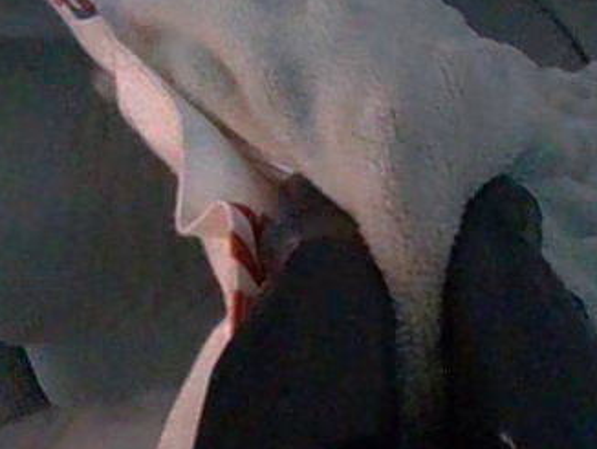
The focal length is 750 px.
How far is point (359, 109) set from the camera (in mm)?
83

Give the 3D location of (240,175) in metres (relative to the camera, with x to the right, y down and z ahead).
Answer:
(-0.008, -0.007, 0.100)

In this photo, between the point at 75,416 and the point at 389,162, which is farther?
the point at 75,416

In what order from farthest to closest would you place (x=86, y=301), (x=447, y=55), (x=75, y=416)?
(x=75, y=416) → (x=86, y=301) → (x=447, y=55)

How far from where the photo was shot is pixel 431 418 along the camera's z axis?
7.0 cm

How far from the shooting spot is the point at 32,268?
55.7 cm

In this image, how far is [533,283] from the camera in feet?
0.219

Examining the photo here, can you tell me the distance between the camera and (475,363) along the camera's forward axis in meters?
0.063

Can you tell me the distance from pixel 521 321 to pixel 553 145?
5.0 cm

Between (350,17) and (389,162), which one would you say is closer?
(389,162)

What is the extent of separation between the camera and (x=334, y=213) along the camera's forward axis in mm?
79

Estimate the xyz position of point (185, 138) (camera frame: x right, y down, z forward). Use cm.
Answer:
(-1.6, -1.2, 10.6)

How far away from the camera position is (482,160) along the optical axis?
85 millimetres

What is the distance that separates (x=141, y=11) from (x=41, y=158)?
1.473 ft

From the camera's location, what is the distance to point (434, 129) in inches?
3.25

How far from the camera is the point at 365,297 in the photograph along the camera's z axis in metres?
0.067

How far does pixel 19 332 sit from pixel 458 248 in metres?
0.580

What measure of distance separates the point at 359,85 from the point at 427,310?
0.095ft

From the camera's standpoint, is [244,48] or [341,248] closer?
[341,248]

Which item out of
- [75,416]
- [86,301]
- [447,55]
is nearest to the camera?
[447,55]

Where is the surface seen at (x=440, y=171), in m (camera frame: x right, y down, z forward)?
(0.015, -0.006, 0.079)

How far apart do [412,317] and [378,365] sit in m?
0.010

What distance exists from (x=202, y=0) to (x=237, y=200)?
0.131ft
